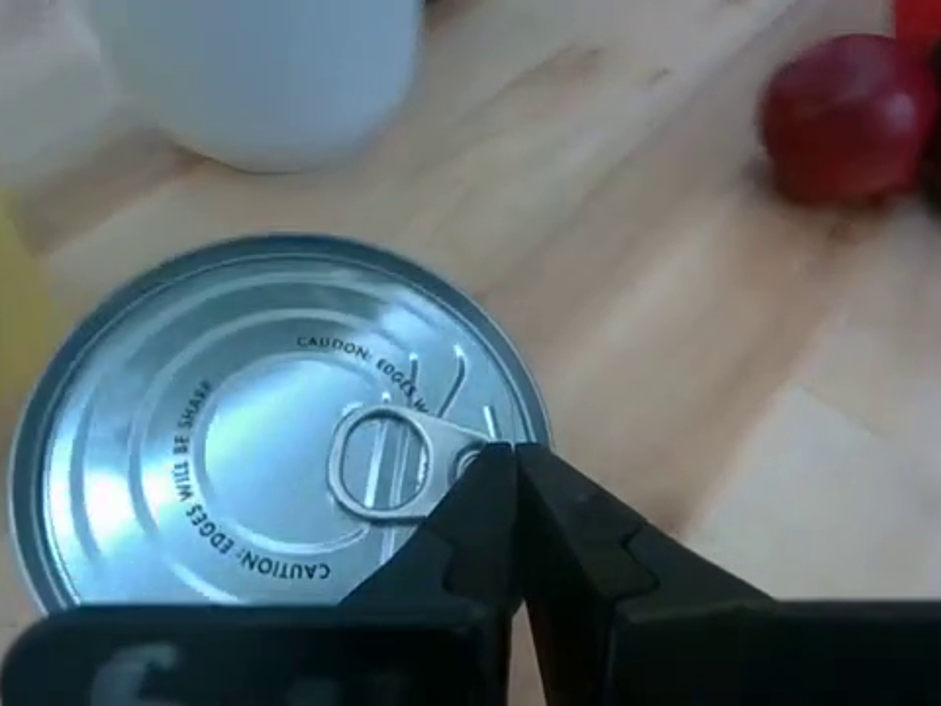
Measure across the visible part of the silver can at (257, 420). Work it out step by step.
Real span ≈ 9.1 cm
Opposite edges: (18, 427), (543, 412)
Span in the image = √((543 − 18)² + (427 − 412)²) = 525 px
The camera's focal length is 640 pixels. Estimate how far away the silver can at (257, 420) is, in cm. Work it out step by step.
Distance from the camera = focal length × real span ÷ span in the image = 640 × 9.1 ÷ 525 = 11.1 cm
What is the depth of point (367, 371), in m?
0.119
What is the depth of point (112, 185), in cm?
19.0
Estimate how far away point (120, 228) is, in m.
0.181
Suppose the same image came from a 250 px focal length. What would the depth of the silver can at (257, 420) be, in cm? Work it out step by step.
Distance from the camera = focal length × real span ÷ span in the image = 250 × 9.1 ÷ 525 = 4.3 cm
